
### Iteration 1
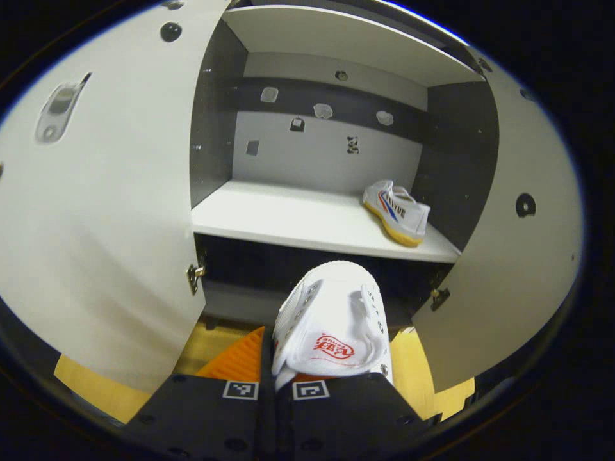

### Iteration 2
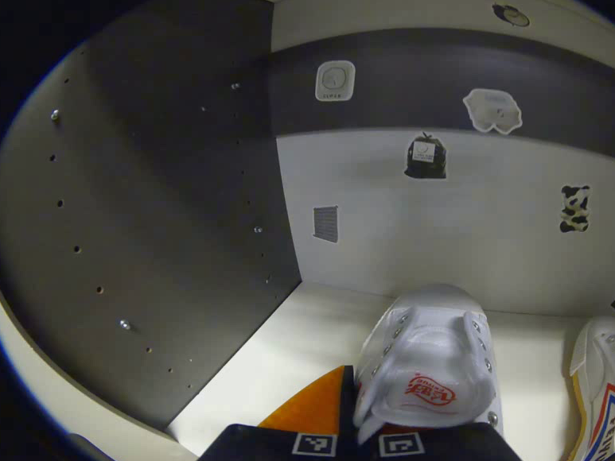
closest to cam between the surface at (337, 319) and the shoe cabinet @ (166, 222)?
The shoe cabinet @ (166, 222) is nearer the lens.
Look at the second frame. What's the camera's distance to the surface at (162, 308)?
The depth is 6.3 in.
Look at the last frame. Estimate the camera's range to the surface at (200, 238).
I'd say 7.6 in.
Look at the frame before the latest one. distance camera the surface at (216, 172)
Maybe 14.7 in.
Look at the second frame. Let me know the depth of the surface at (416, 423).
Roughly 2.5 in.
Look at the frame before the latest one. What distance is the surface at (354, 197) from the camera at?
Maybe 20.4 in.
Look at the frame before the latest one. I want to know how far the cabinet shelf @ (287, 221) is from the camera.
About 12.5 in.
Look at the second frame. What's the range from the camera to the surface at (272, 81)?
Roughly 8.8 in from the viewpoint.
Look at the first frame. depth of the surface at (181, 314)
Estimated at 9.8 in.
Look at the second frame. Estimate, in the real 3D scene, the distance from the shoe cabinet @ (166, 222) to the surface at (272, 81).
Around 7.3 in, point to point.
